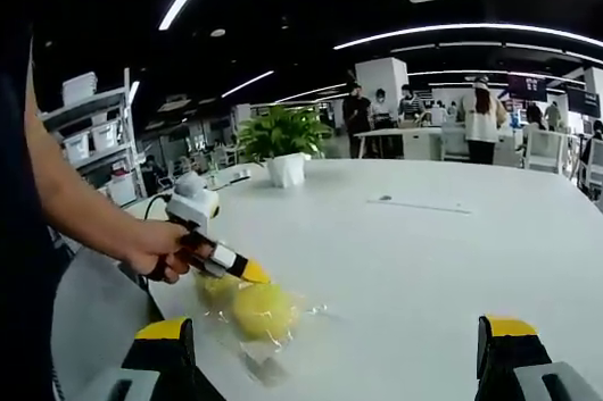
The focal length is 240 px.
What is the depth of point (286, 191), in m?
0.886
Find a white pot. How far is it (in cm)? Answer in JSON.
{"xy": [285, 168], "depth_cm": 90.1}
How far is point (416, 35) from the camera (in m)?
3.578
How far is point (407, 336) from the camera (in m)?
0.241
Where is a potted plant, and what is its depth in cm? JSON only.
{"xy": [278, 138], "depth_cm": 82.6}
